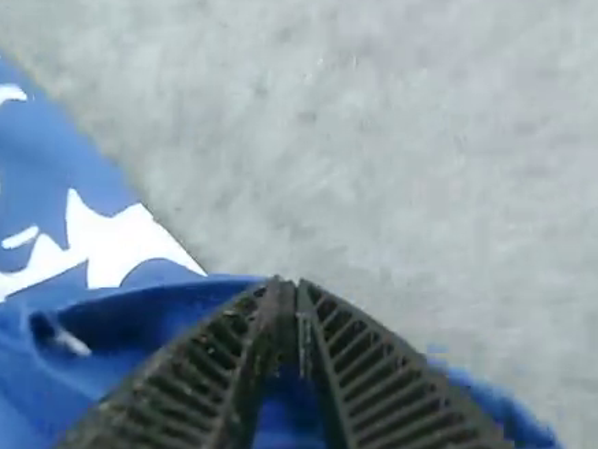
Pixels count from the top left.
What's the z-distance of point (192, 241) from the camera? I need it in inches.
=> Its depth is about 7.4in.
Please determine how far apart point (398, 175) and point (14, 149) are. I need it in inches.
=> Around 4.5in, point to point.
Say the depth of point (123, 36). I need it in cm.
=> Roughly 18.9cm.
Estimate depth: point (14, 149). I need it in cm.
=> I'd estimate 18.1cm.
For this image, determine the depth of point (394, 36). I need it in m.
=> Depth: 0.205m.
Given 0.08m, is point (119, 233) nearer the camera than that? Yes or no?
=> no
